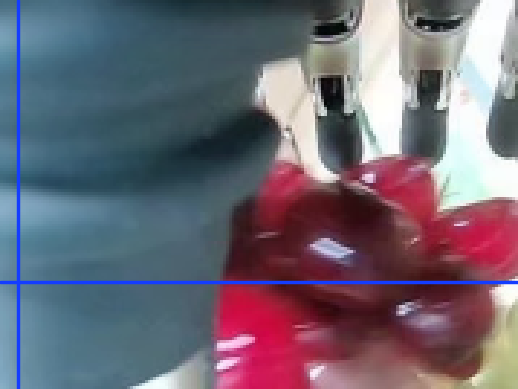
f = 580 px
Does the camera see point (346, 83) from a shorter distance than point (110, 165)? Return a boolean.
false

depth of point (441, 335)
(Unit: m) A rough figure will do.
0.11

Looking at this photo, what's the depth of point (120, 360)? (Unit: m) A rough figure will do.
0.07

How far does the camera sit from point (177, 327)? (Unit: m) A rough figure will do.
0.07

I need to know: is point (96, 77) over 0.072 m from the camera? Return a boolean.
false

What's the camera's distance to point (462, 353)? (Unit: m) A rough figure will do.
0.11

